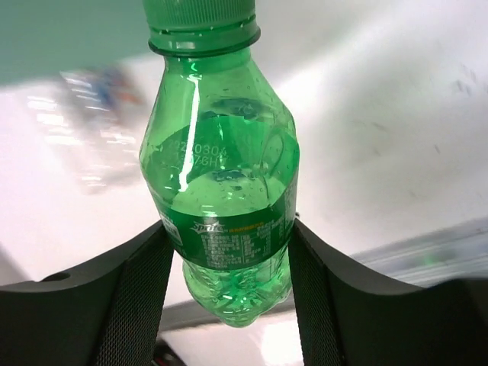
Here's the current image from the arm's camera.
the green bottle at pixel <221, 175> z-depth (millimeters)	87
